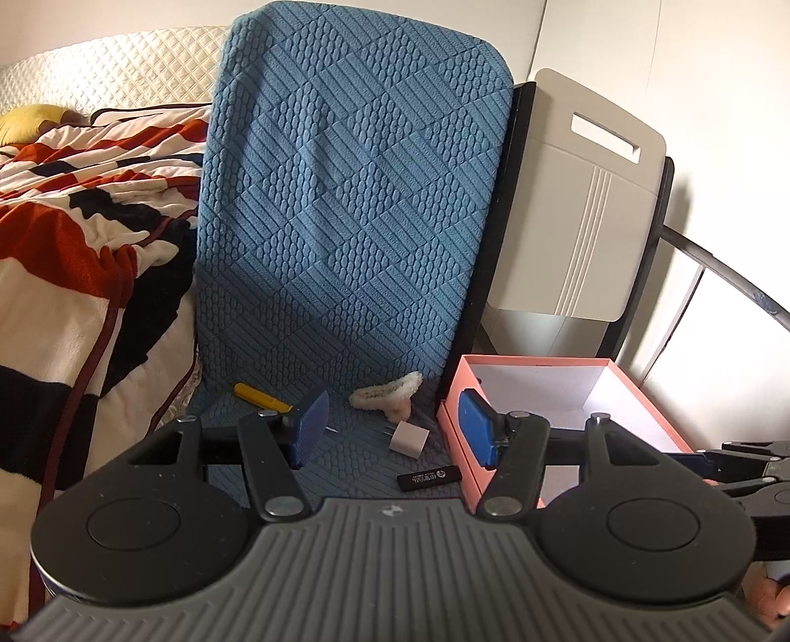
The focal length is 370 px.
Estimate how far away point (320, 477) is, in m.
0.41
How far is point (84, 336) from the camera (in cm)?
24.5
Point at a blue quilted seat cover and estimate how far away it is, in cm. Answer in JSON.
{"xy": [346, 198], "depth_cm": 42.0}
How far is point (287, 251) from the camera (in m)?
0.44
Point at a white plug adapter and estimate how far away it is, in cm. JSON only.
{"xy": [409, 437], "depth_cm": 46.7}
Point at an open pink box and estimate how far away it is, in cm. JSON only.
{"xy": [621, 403], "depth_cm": 53.3}
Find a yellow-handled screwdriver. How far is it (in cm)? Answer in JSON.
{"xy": [259, 396], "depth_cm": 47.6}
